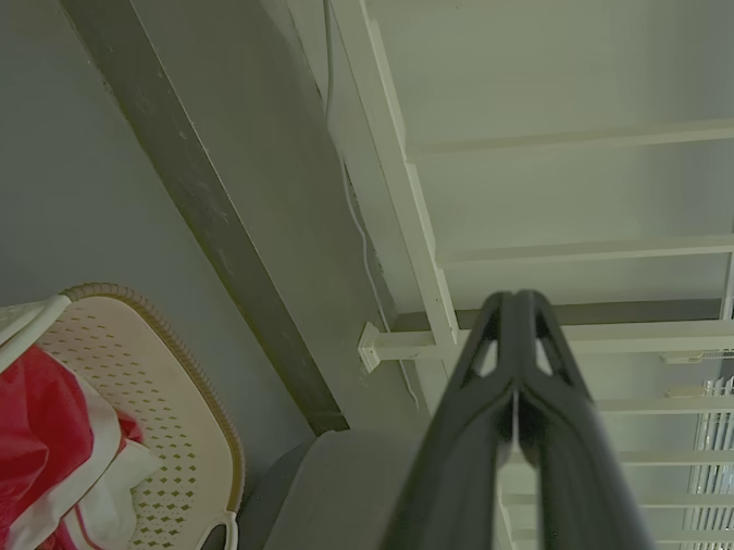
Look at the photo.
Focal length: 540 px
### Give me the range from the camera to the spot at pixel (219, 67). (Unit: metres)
approx. 0.707 m

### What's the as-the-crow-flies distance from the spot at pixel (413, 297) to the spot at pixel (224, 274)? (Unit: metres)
approx. 0.469 m

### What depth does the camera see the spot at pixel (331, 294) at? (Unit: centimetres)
approx. 93.4 cm

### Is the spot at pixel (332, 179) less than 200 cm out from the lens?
yep

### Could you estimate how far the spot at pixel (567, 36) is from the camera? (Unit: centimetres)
approx. 82.1 cm

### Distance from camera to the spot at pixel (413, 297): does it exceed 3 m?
nope

